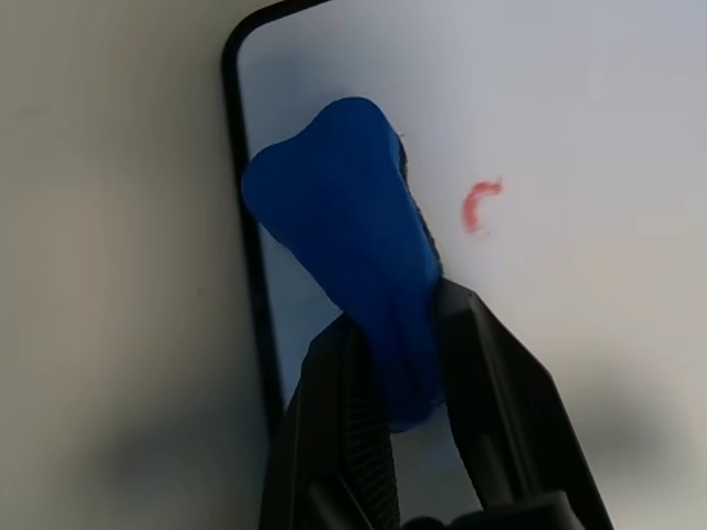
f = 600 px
> camera to the surface at [652, 171] distance pls
Report lengths in centimetres.
14.0
> distance from camera to the surface at [477, 338], in centimetres?
10.2
> What's the depth to the eraser at [347, 248], in centimetres?
13.2
